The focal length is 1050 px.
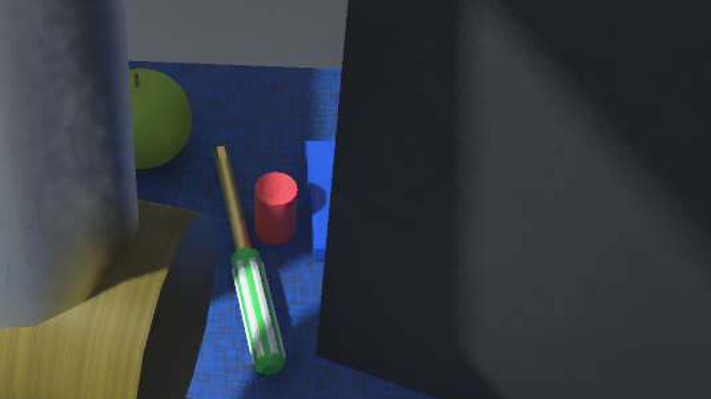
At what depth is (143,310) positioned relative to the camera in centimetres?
31.3

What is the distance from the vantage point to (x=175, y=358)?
356 mm

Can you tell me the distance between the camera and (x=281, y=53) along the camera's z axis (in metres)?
1.819

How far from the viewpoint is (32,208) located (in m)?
0.281

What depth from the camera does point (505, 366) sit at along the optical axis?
1.391 ft

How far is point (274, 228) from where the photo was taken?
0.604 meters

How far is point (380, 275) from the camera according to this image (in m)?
0.408

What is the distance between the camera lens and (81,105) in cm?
26.9

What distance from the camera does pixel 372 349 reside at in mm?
449
